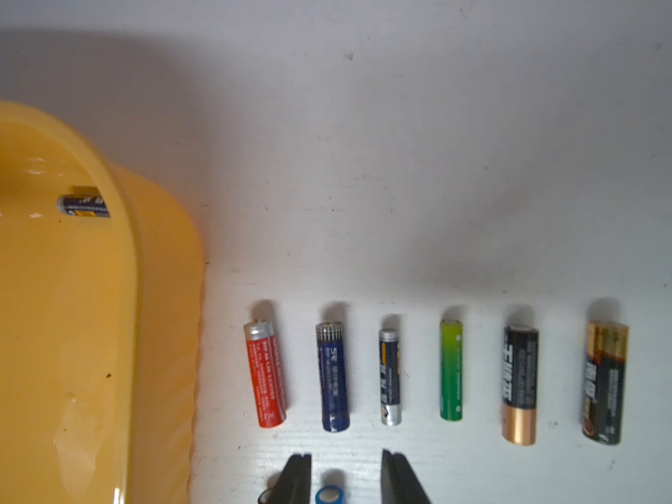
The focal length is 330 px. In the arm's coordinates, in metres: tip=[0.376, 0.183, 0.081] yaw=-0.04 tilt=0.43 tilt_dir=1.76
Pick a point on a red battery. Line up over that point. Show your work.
Red battery: at (258, 331)
Spot straight below the gripper: (356, 387)
Gap right in the image ≈ -0.045 m
Gap up in the image ≈ 0.027 m
Image right, in the arm's axes = (cos(yaw), sin(yaw)) = (cos(-0.04), sin(-0.04)) = (0.999, -0.040)
Image up, in the arm's axes = (-sin(yaw), cos(yaw)) = (0.040, 0.999)
Move = gap right × image right + gap up × image up = -0.045 × (0.999, -0.040) + 0.027 × (0.040, 0.999) = (-0.044, 0.029) m
Goal = tip + move = (0.376, 0.183) + (-0.044, 0.029) = (0.332, 0.212) m
Distance to move = √((-0.044)² + 0.029²) = 0.053 m
Lined up to begin with (within 0.02 m)? 0.053 ≥ 0.02, so no
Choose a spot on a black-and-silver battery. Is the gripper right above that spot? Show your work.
Black-and-silver battery: at (388, 337)
Spot straight below the gripper: (356, 387)
Gap right in the image ≈ 0.015 m
Gap up in the image ≈ 0.026 m
Image right, in the arm's axes = (cos(yaw), sin(yaw)) = (cos(-0.04), sin(-0.04)) = (0.999, -0.040)
Image up, in the arm's axes = (-sin(yaw), cos(yaw)) = (0.040, 0.999)
Move = gap right × image right + gap up × image up = 0.015 × (0.999, -0.040) + 0.026 × (0.040, 0.999) = (0.016, 0.025) m
Goal = tip + move = (0.376, 0.183) + (0.016, 0.025) = (0.392, 0.208) m
Distance to move = √(0.016² + 0.025²) = 0.030 m
Lined up (within 0.02 m)? 0.030 ≥ 0.02, so no
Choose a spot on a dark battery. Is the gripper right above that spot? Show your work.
Dark battery: at (608, 335)
Spot straight below the gripper: (356, 387)
Gap right in the image ≈ 0.107 m
Gap up in the image ≈ 0.029 m
Image right, in the arm's axes = (cos(yaw), sin(yaw)) = (cos(-0.04), sin(-0.04)) = (0.999, -0.040)
Image up, in the arm's axes = (-sin(yaw), cos(yaw)) = (0.040, 0.999)
Move = gap right × image right + gap up × image up = 0.107 × (0.999, -0.040) + 0.029 × (0.040, 0.999) = (0.108, 0.025) m
Goal = tip + move = (0.376, 0.183) + (0.108, 0.025) = (0.484, 0.208) m
Distance to move = √(0.108² + 0.025²) = 0.111 m
Lined up (within 0.02 m)? 0.111 ≥ 0.02, so no
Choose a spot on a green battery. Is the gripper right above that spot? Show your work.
Green battery: at (451, 327)
Spot straight below the gripper: (356, 387)
Gap right in the image ≈ 0.043 m
Gap up in the image ≈ 0.031 m
Image right, in the arm's axes = (cos(yaw), sin(yaw)) = (cos(-0.04), sin(-0.04)) = (0.999, -0.040)
Image up, in the arm's axes = (-sin(yaw), cos(yaw)) = (0.040, 0.999)
Move = gap right × image right + gap up × image up = 0.043 × (0.999, -0.040) + 0.031 × (0.040, 0.999) = (0.044, 0.029) m
Goal = tip + move = (0.376, 0.183) + (0.044, 0.029) = (0.420, 0.212) m
Distance to move = √(0.044² + 0.029²) = 0.053 m
Lined up (within 0.02 m)? 0.053 ≥ 0.02, so no
